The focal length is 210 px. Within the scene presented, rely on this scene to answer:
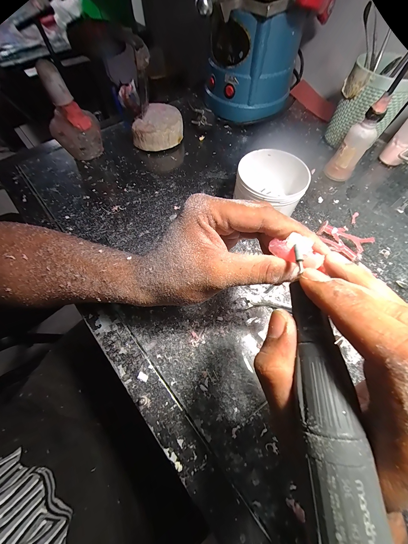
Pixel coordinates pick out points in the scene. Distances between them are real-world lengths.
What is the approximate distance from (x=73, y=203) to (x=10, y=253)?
0.489ft

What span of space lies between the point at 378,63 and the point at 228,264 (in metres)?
0.459

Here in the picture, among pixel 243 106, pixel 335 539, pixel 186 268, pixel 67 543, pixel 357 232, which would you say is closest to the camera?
pixel 335 539

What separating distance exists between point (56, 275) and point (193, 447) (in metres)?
0.202

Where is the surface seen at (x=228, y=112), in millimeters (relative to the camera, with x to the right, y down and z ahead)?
(48, -315, 407)

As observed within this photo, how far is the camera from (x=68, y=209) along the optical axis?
0.315 m

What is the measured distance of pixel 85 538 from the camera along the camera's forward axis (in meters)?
0.210

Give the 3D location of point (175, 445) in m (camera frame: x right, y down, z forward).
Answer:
(-0.026, 0.158, 0.187)

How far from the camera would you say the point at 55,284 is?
193 millimetres

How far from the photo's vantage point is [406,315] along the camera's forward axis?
9.0 centimetres

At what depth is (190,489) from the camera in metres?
0.174

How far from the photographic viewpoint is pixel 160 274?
0.157 m

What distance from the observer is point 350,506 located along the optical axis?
7.4cm

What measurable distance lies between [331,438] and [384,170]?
17.98 inches

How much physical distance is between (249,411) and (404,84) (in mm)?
466

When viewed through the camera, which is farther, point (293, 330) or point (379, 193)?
point (379, 193)

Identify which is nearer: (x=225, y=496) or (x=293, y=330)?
(x=293, y=330)

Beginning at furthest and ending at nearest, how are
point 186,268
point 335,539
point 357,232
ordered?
point 357,232
point 186,268
point 335,539

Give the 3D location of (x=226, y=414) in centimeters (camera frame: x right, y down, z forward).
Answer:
(2.2, 13.6, 19.6)

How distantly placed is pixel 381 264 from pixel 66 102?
0.504 m

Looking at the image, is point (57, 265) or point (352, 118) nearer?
point (57, 265)

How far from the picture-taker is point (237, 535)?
16.2 centimetres

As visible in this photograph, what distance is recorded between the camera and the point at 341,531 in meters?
0.072
